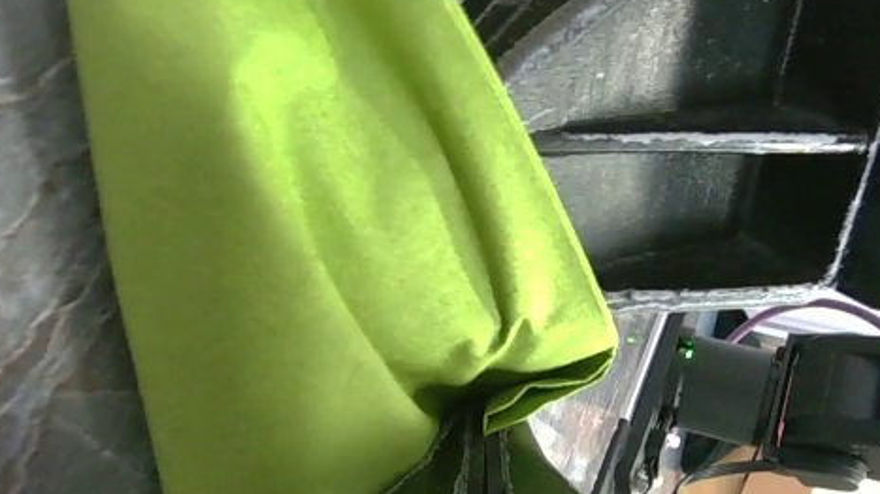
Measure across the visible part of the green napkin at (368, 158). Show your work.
Actual span ≈ 4.5 cm
Edge pixels: (105, 219), (521, 123)
Span in pixels = √((521 − 105)² + (219 − 123)²) = 427 px
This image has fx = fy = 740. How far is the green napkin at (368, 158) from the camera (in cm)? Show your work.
Depth = focal length × actual span ÷ span in pixels = 740 × 4.5 ÷ 427 = 7.8 cm
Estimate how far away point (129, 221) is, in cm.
7.2
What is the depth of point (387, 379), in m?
0.09
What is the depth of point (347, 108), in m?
0.08
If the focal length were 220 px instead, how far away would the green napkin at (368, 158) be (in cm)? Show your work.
Depth = focal length × actual span ÷ span in pixels = 220 × 4.5 ÷ 427 = 2.3 cm
